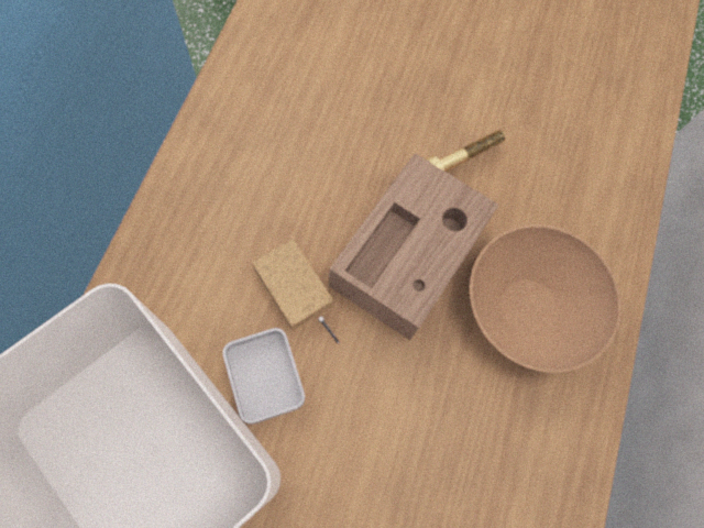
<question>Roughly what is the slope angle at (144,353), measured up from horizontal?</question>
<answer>0 degrees</answer>
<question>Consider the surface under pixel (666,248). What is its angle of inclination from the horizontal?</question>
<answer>90 degrees</answer>
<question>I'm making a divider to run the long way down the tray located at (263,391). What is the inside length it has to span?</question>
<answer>8 centimeters</answer>
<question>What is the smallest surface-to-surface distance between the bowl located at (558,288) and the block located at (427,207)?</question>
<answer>1 centimeter</answer>
